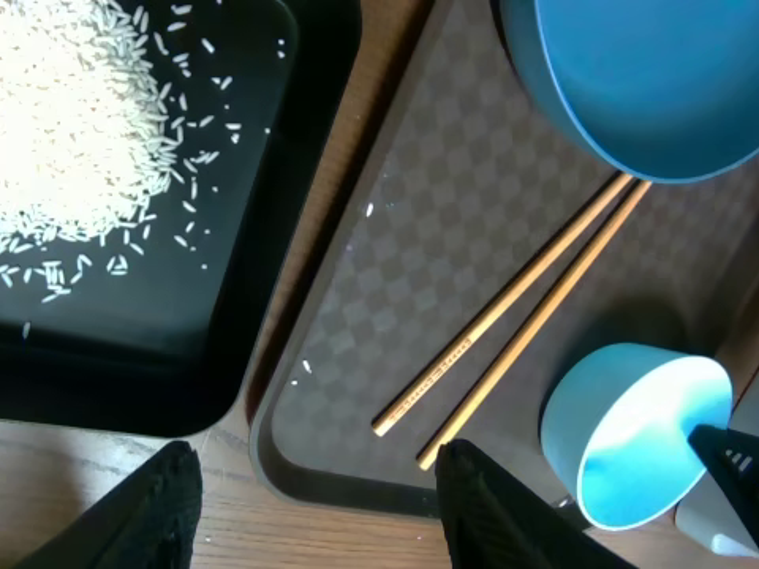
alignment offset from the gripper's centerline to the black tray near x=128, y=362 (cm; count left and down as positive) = (8.3, 6.1)
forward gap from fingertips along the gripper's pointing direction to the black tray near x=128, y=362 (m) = 0.122
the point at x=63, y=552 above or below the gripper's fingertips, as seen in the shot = below
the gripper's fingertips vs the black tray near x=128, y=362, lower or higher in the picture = lower
